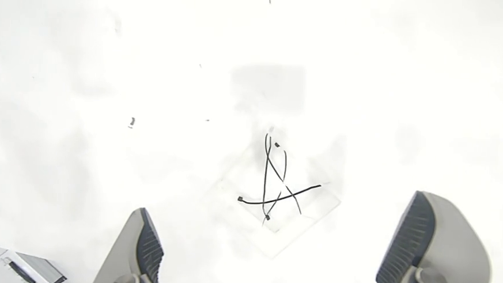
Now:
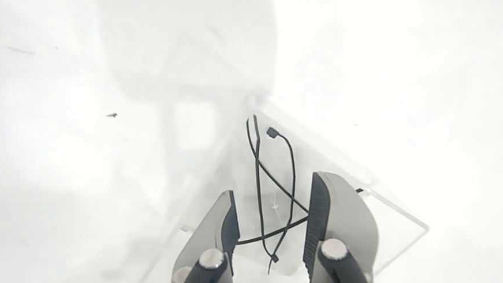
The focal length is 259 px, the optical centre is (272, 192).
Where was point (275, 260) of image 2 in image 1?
[267, 218]
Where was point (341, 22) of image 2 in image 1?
[316, 100]
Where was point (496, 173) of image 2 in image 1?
[401, 192]
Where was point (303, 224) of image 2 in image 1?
[290, 199]
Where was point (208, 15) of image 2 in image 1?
[257, 89]
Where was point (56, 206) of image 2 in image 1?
[163, 161]
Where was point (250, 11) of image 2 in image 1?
[276, 90]
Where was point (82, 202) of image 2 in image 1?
[176, 162]
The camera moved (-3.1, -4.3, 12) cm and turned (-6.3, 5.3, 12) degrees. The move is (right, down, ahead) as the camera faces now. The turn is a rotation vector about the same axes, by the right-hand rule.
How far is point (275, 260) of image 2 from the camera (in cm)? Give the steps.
In image 1: (267, 218)
Lens distortion: small
Corrected for the turn = (267, 218) rotated by (6.3, -5.3, -12) degrees = (246, 193)
Parallax in y = 193 - 260 = -67 px
Pixels from centre = 193 - 192 = 1 px
Depth = (focal length * move down - pixels from centre * move ahead) / parallax = (259 * (-4.3) - 1 * 12) / (-67) = (-1113.7 - 12) / (-67) = -1125.7 / (-67) = 16.8 cm
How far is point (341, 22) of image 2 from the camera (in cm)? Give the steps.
In image 1: (316, 100)
Lens distortion: small
Corrected for the turn = (316, 100) rotated by (6.3, -5.3, -12) degrees = (269, 63)
Parallax in x = 269 - 341 = -72 px
Pixels from centre = 269 - 272 = -3 px
Depth = (focal length * move right - pixels from centre * move ahead) / parallax = (259 * (-3.1) - (-3) * 12) / (-72) = (-802.9 - (-36)) / (-72) = -766.9 / (-72) = 10.7 cm
